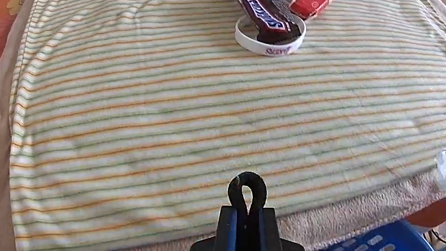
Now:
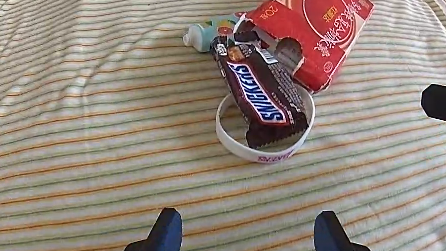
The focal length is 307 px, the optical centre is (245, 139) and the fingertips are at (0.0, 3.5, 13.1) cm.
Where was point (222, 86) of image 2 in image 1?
[239, 15]
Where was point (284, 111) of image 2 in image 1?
[284, 23]
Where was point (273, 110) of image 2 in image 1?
[275, 22]
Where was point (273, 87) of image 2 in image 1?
[276, 12]
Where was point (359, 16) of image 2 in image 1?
out of view
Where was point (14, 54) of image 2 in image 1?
out of view
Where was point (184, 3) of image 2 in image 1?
out of view
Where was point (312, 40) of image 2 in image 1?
out of view
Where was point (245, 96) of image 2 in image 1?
[256, 15]
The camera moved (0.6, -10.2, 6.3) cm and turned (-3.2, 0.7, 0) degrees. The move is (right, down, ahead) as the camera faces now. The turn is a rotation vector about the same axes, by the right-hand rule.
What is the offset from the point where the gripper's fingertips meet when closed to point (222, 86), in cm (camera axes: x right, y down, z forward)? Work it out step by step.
Same point in image 1: (239, 15)
Lens distortion: too large to triangulate
Estimated depth ~ 22.1 cm
Right of the camera = (x - centre x) * depth / focal length = (222 - 245) * 22.1 / 307 = -1.7 cm
Down from the camera = (y - centre y) * depth / focal length = (86 - 139) * 22.1 / 307 = -3.8 cm
From the fingertips = (right, down, depth) - fingertips = (-1.7, -3.8, 22.1) - (0.0, 3.5, 13.1) = (-1.7, -7.3, 9.0) cm
Between the fingers? no
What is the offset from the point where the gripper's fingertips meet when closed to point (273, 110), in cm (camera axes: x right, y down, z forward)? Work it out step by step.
Same point in image 1: (275, 22)
Lens distortion: too large to triangulate
Estimated depth ~ 19.4 cm
Right of the camera = (x - centre x) * depth / focal length = (273 - 245) * 19.4 / 307 = 1.8 cm
Down from the camera = (y - centre y) * depth / focal length = (110 - 139) * 19.4 / 307 = -1.8 cm
From the fingertips = (right, down, depth) - fingertips = (1.8, -1.8, 19.4) - (0.0, 3.5, 13.1) = (1.8, -5.3, 6.3) cm
Between the fingers? no
